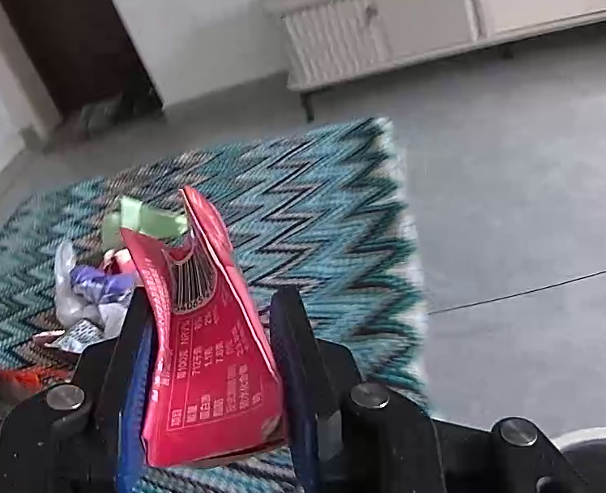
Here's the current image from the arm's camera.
Estimate how far from the lens the flattened red carton at (202,341) is. I need it in centimetres. Number only.
10

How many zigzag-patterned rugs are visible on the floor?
There is one zigzag-patterned rug on the floor.

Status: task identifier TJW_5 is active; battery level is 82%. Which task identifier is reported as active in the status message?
TJW_5

distance from camera to the surface at (277,382)? I need it in centimetres. Number only.
10

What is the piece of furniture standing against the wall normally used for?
It is normally used for storing household items.

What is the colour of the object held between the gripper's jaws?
Pinkish red.

what is distance of the surface at (120,146) to the camera
I need it in centimetres. Number only.
204

From the surface at (277,382), how far is the flattened red carton at (202,341)? I need it in centimetres. Number only.
2

